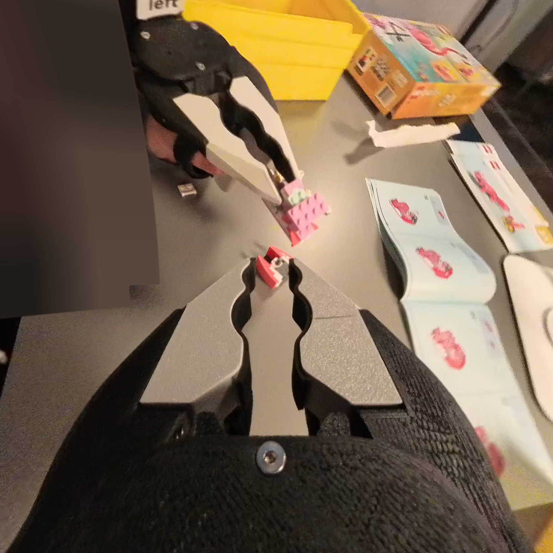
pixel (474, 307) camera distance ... 31.4 cm
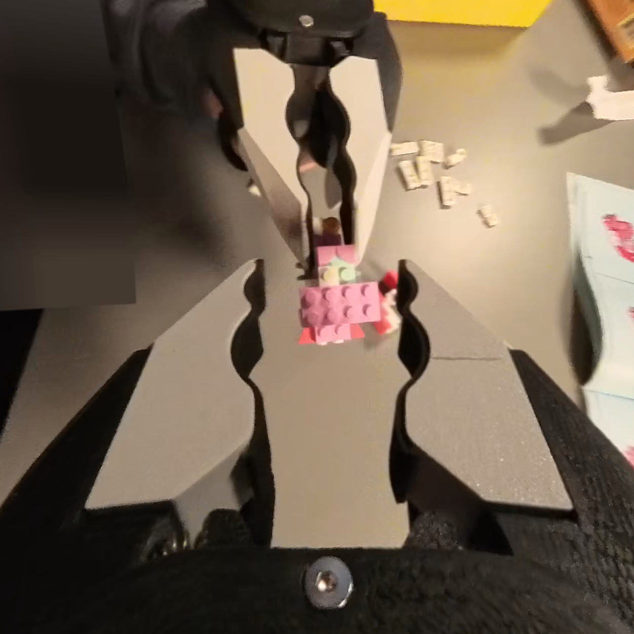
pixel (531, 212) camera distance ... 32.3 cm
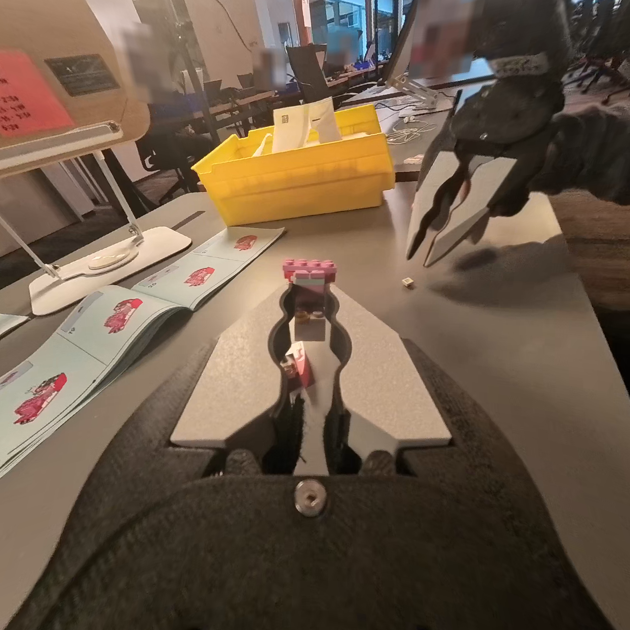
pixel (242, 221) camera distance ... 46.2 cm
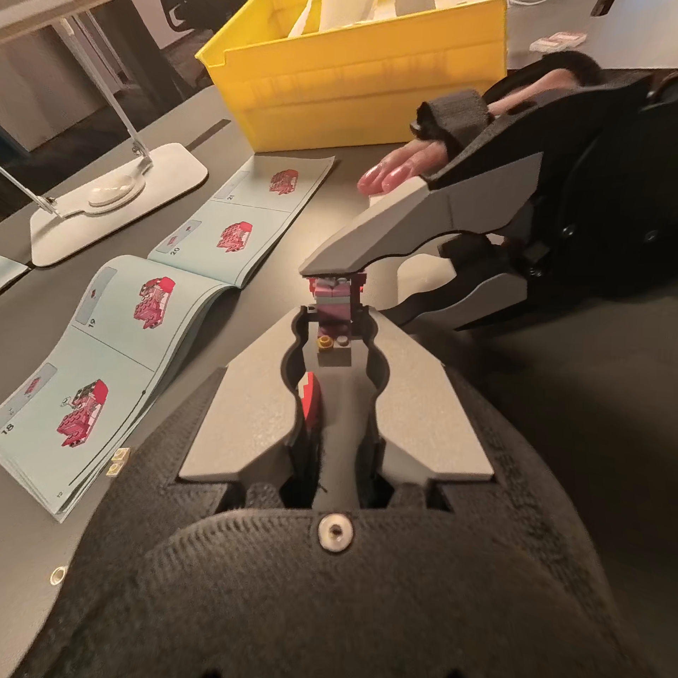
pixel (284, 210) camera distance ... 29.3 cm
